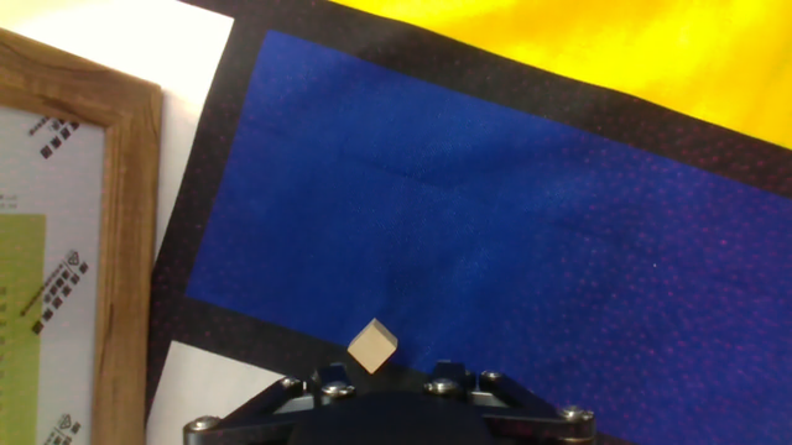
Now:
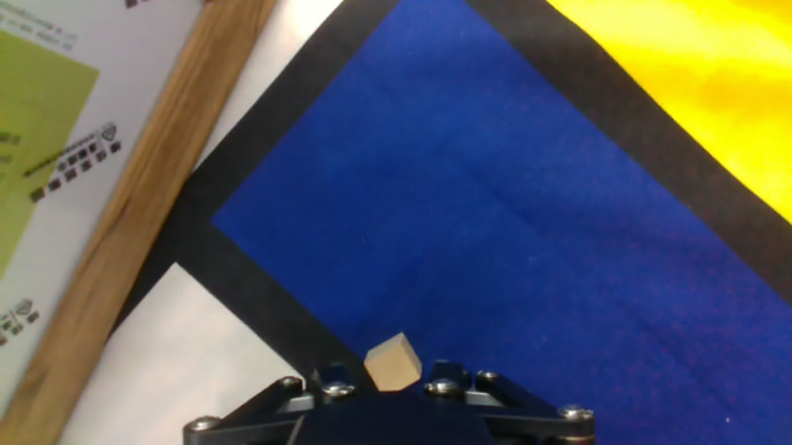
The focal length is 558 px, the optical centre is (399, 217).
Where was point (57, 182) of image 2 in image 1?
[49, 312]
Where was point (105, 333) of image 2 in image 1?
[141, 420]
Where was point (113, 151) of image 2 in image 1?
[83, 271]
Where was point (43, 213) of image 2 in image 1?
[48, 341]
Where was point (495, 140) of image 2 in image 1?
[377, 132]
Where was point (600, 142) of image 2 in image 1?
[457, 99]
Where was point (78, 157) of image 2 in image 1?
[57, 286]
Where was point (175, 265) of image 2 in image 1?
[173, 342]
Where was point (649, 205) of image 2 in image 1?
[516, 130]
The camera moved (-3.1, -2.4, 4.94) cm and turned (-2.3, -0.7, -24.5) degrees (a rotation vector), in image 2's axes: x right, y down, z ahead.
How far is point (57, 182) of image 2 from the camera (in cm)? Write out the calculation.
Same point in image 1: (49, 312)
Lens distortion: small
With the camera's turn undone = (49, 312) rotated by (2.3, 0.7, 24.5) degrees = (55, 139)
Disparity in y = 139 - 182 = -43 px
Pixels from centre = 139 - 217 = -78 px
Depth = (focal length * move down - pixels from centre * move ahead) / disparity = (558 * (-2.4) - (-78) * 4.94) / (-43) = (-1339.2 - (-385.32)) / (-43) = -953.88 / (-43) = 22.2 cm
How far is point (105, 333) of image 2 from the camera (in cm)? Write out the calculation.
Same point in image 1: (141, 420)
Lens distortion: small
With the camera's turn undone = (141, 420) rotated by (2.3, 0.7, 24.5) degrees = (96, 273)
Disparity in y = 273 - 333 = -60 px
Pixels from centre = 273 - 217 = 56 px
Depth = (focal length * move down - pixels from centre * move ahead) / disparity = (558 * (-2.4) - 56 * 4.94) / (-60) = (-1339.2 - 276.64) / (-60) = -1615.84 / (-60) = 26.9 cm
